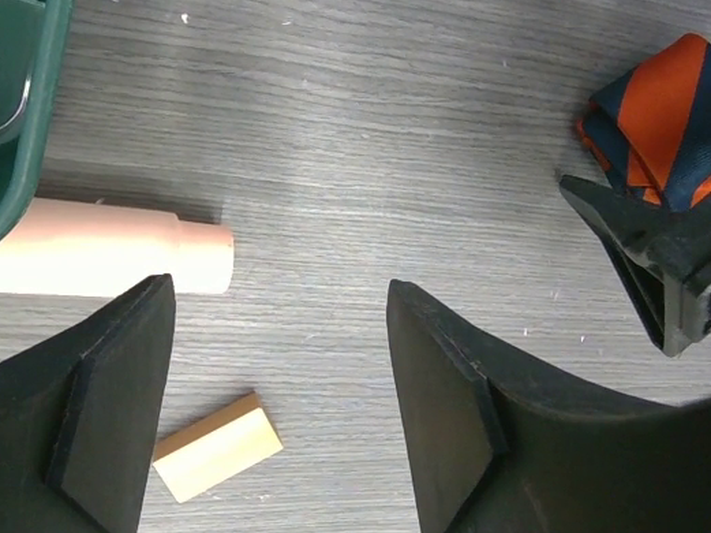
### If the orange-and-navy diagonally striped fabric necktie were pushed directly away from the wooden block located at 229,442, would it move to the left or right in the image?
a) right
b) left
a) right

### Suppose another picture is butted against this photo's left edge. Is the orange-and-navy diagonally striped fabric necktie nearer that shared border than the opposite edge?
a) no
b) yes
a) no

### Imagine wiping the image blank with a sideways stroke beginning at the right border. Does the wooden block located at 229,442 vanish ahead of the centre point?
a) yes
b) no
b) no

